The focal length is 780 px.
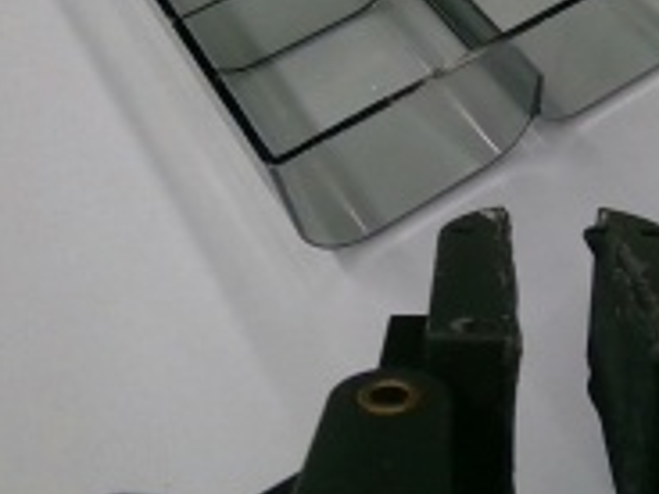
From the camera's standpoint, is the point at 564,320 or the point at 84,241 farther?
the point at 84,241

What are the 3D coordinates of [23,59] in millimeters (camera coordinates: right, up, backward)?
(-80, 51, -224)

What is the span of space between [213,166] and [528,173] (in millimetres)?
77

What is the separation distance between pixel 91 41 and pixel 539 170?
0.126m

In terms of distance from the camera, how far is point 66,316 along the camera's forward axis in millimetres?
185

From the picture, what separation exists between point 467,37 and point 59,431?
0.130 metres

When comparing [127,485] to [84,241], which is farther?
[84,241]

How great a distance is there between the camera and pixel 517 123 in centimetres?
17.1

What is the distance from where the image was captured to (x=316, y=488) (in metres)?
0.060

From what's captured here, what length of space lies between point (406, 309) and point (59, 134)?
10.1 centimetres

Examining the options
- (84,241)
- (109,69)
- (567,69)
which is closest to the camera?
(567,69)

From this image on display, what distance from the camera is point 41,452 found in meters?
0.172

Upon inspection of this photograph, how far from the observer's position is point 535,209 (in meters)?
0.176

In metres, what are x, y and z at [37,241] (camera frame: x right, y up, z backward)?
(-0.066, 0.002, -0.196)

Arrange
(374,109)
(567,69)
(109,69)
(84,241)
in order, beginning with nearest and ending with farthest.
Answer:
(374,109) < (567,69) < (84,241) < (109,69)

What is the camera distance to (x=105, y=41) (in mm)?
222

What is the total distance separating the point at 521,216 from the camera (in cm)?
17.7

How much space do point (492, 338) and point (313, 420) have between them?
0.097 meters

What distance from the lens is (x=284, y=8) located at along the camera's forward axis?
0.215 metres

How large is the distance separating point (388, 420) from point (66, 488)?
120mm

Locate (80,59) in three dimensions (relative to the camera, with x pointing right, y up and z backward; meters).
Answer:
(-0.065, 0.051, -0.221)

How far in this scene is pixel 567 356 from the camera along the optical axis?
0.160m
